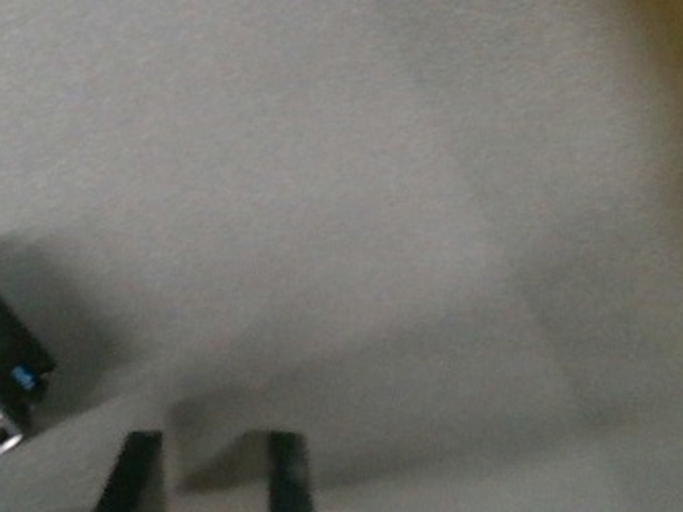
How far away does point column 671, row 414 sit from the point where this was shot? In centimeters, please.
18.5

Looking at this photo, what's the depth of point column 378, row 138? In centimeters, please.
15.7

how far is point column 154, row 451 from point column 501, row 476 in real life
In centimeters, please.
7.8

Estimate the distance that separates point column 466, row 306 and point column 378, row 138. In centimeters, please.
4.1

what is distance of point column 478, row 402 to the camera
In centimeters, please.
17.7

